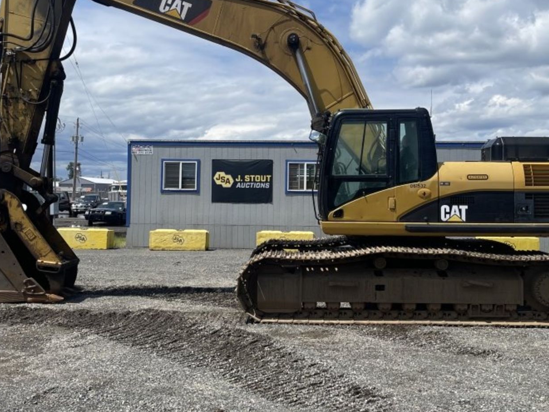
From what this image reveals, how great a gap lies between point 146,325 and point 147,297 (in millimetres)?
2156

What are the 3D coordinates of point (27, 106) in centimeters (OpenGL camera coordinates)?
(-383, 154, -1001)

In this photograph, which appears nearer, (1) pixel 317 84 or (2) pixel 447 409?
(2) pixel 447 409

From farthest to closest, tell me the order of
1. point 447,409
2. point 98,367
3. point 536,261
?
1. point 536,261
2. point 98,367
3. point 447,409

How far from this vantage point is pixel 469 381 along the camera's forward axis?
20.1 ft

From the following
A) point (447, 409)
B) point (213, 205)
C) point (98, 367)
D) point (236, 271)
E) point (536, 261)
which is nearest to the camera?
point (447, 409)

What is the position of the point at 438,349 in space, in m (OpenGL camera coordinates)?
(1.84, -1.60, -7.27)

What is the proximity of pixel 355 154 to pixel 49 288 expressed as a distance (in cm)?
509

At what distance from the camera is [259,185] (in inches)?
809

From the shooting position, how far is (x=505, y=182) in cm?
858

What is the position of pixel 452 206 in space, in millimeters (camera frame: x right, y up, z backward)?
(2372, -9, -8554)

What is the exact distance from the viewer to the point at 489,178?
8.60 metres

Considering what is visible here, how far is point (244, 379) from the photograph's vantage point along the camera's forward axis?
20.4 feet

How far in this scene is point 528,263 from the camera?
27.9ft

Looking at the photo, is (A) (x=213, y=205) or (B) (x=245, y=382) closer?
(B) (x=245, y=382)

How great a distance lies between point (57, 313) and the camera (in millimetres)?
9048

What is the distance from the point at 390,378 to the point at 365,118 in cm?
374

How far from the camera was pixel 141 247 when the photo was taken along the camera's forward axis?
20.8 metres

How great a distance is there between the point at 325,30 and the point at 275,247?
339 centimetres

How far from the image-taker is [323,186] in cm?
871

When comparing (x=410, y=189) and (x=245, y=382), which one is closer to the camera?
(x=245, y=382)

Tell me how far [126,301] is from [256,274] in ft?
8.42

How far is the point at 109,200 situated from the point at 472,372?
35219mm
